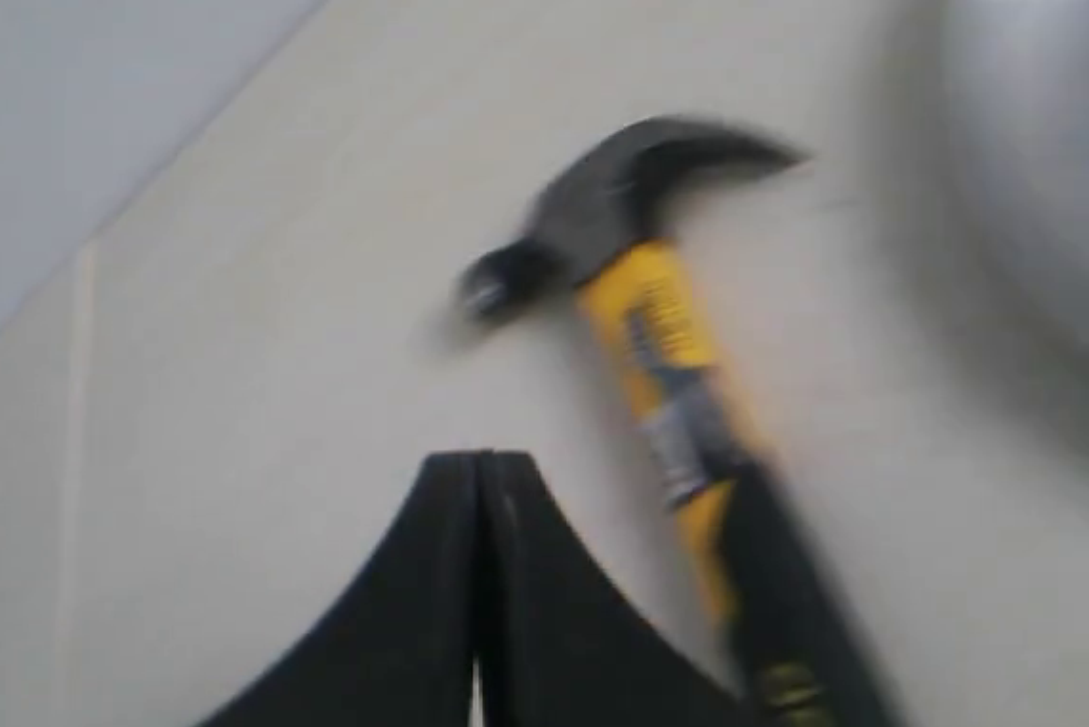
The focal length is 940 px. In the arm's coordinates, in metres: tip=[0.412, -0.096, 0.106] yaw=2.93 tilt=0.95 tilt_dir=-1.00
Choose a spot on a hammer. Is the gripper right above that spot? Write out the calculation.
Hammer: at (590, 241)
Spot straight below the gripper: (901, 524)
Offset right in the picture ≈ -0.072 m
Offset up in the picture ≈ 0.078 m
Picture right, in the arm's axes = (cos(yaw), sin(yaw)) = (cos(2.93), sin(2.93)) = (-0.978, 0.210)
Picture up, in the arm's axes = (-sin(yaw), cos(yaw)) = (-0.210, -0.978)
Move = offset right * picture right + offset up * picture up = -0.072 * (-0.978, 0.210) + 0.078 * (-0.210, -0.978) = (0.054, -0.091) m
Target = tip + move = (0.412, -0.096) + (0.054, -0.091) = (0.466, -0.187) m
Distance to move = sqrt(0.054^2 + (-0.091)^2) = 0.106 m
Lined up (within 0.02 m)? 0.106 >= 0.02, so no
